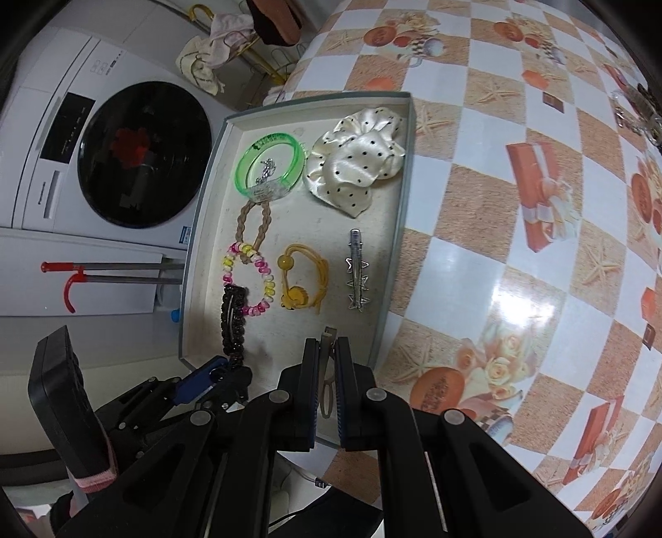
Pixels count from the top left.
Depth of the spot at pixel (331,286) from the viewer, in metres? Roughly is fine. 0.21m
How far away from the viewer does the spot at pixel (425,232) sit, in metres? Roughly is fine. 0.19m
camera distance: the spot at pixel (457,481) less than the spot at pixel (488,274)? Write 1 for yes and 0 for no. 1
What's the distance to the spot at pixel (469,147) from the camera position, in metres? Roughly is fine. 0.17m
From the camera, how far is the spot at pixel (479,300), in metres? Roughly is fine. 0.17m
